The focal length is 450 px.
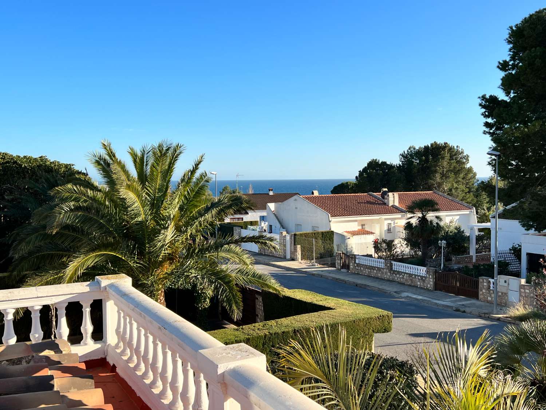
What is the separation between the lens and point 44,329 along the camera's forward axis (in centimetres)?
1283

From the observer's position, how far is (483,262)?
108 feet

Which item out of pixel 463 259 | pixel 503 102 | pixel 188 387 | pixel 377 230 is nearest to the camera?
pixel 188 387

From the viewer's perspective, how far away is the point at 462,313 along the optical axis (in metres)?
19.5

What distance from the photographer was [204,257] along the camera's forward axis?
11.5m

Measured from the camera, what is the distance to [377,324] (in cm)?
1063

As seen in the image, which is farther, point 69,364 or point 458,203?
point 458,203

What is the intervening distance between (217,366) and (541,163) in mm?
21414

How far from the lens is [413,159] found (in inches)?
2432

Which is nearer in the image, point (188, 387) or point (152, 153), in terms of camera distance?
point (188, 387)

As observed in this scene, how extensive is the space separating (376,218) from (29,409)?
3613 cm

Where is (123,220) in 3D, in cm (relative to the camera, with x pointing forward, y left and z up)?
(1077, 362, -37)

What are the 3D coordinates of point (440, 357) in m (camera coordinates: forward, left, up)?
(4.75, -1.78, -1.62)

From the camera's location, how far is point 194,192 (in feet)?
39.0

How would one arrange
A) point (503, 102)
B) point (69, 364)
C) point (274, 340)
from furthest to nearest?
point (503, 102) > point (274, 340) > point (69, 364)

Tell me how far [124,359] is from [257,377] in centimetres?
293

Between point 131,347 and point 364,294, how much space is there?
64.6 feet

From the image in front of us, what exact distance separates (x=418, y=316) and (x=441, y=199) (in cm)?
2708

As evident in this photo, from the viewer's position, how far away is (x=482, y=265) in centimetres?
2558

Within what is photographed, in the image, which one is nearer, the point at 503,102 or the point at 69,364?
the point at 69,364

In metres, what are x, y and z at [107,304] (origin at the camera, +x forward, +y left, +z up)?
(5.25, 1.95, -1.17)

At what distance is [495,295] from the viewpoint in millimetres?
18672

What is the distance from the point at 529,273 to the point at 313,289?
10.3 meters
